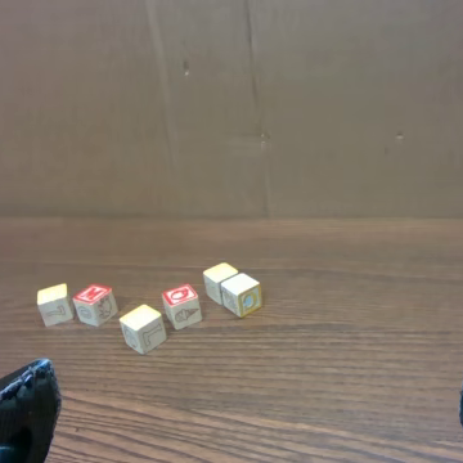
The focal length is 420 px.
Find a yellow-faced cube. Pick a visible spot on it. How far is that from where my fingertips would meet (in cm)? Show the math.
Where the fingertips would meet: pixel (256, 382), depth ≈ 9.5 cm
Yellow-faced cube: pixel (142, 323), depth ≈ 39.0 cm
Ahead = object depth − fingertip depth = 39.0 − 9.5 = 29.5 cm
Right of the fingertips ≈ -10.7 cm
Down from the fingertips ≈ 5.3 cm
Total distance = √(ahead² + right² + down²) = √(29.5² + (-10.7)² + 5.3²) = 31.8 cm
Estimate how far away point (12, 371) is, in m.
0.392
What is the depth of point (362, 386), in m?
0.332
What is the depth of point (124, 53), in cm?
61.2
